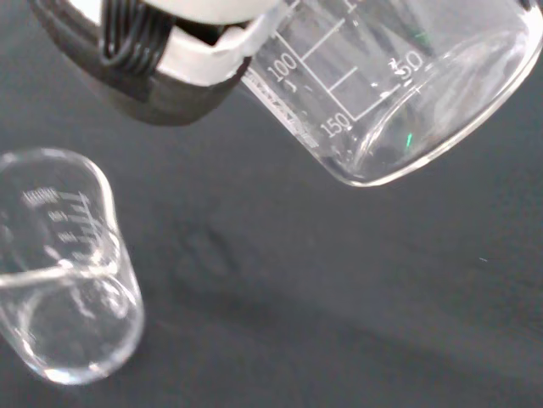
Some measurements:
depth of the point at 75,344
(in inches)
roughly 11.2 inches
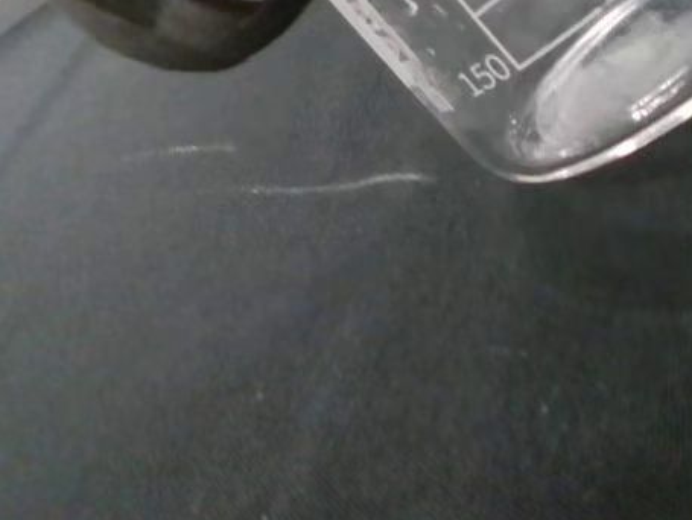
depth of the point at 87,294
(in inches)
roughly 9.6 inches
